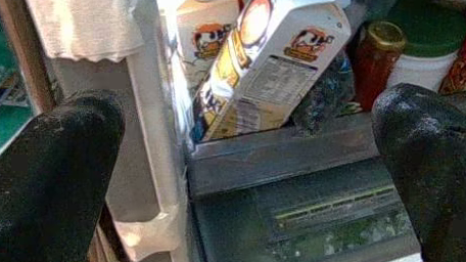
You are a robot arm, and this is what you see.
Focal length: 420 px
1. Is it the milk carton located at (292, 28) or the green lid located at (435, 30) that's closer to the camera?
The milk carton, by the look of it.
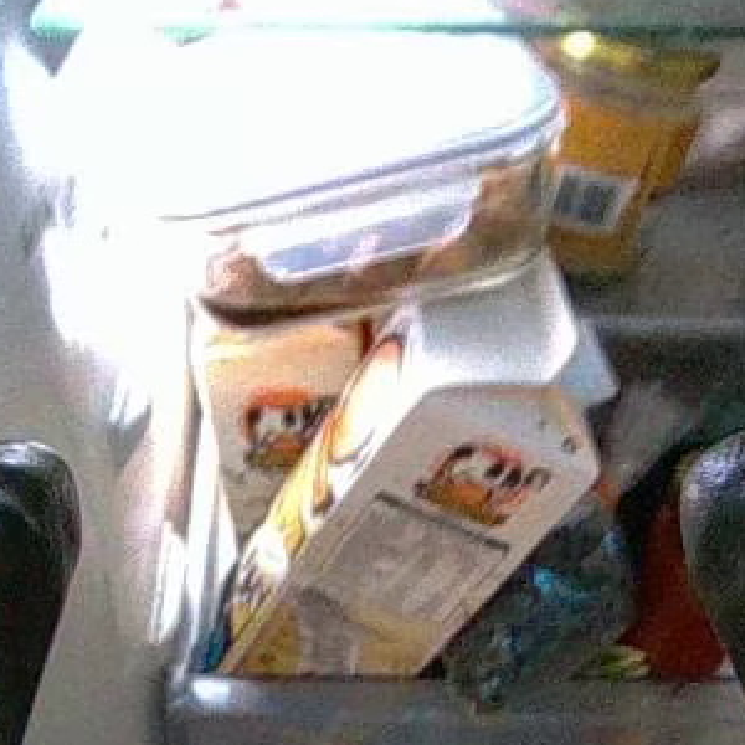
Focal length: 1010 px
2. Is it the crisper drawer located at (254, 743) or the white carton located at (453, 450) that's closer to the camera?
The white carton, by the look of it.
